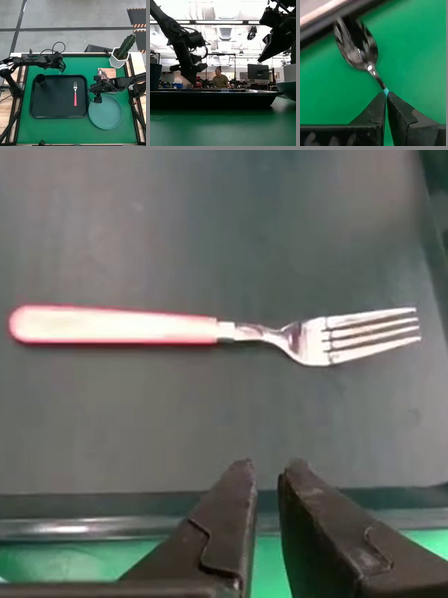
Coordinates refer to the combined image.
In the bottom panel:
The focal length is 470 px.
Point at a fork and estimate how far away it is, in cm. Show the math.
Position in the image: (206, 328)
Opposite edges: (12, 335), (421, 337)
Span in pixels = √((421 − 12)² + (337 − 335)²) = 409 px
Real span ≈ 21.1 cm
Depth = focal length × real span ÷ span in pixels = 470 × 21.1 ÷ 409 = 24.2 cm
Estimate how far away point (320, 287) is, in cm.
26.0
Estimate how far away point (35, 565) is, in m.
0.185
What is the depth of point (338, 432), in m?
0.228
